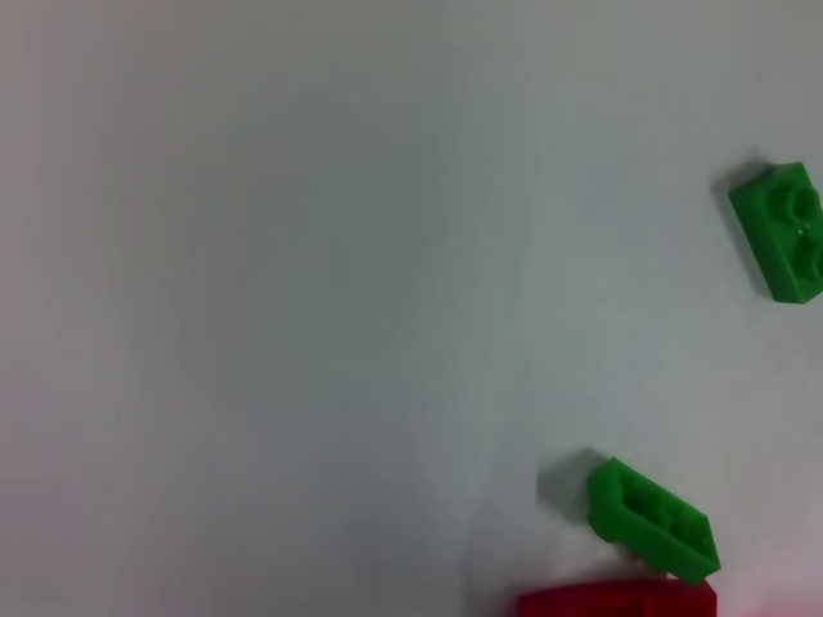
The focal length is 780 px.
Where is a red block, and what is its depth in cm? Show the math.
Position in the image: (615, 598)
Edges: (518, 598), (715, 598)
Apparent span = 715 - 518 = 197 px
Actual span ≈ 4.8 cm
Distance from the camera = focal length * actual span / apparent span = 780 * 4.8 / 197 = 19.0 cm
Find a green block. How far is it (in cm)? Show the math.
Position in the image: (635, 514)
Edges: (635, 553), (672, 494)
Apparent span = sqrt((672 - 635)^2 + (553 - 494)^2) = 70 px
Actual span ≈ 1.6 cm
Distance from the camera = focal length * actual span / apparent span = 780 * 1.6 / 70 = 17.8 cm
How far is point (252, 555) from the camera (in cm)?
16.8
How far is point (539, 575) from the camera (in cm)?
18.7
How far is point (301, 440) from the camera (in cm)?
16.8
